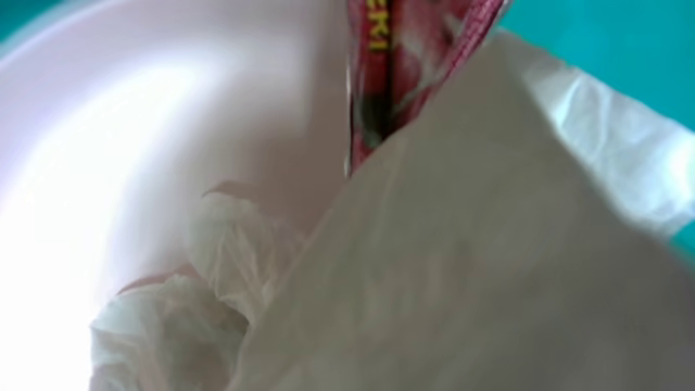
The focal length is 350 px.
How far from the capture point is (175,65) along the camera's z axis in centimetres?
8.0

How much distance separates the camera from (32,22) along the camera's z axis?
7.9 cm

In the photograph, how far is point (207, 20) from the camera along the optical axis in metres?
0.079

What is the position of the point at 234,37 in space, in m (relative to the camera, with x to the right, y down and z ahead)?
(-0.026, -0.037, 0.081)

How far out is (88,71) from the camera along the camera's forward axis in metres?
0.077

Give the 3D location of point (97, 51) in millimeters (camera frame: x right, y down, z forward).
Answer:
(-55, -32, 77)

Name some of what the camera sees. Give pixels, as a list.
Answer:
- red wrapper (418, 49)
- napkin (456, 250)

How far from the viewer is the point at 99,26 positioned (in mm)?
77

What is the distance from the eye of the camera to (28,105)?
0.278ft

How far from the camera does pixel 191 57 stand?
0.263ft

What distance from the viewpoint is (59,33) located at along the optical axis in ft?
0.260
